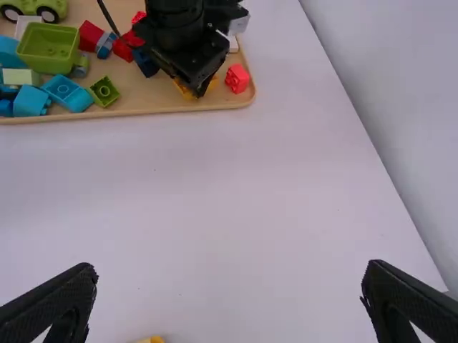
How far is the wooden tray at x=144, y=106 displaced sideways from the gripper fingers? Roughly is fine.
That's 13 cm to the left.
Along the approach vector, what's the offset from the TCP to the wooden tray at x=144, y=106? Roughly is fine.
About 34 cm, forward only.
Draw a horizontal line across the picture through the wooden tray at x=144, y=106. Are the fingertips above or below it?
The fingertips appear below the wooden tray at x=144, y=106 in the picture.
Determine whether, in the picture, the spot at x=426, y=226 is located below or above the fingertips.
The spot at x=426, y=226 appears above the fingertips in the picture.
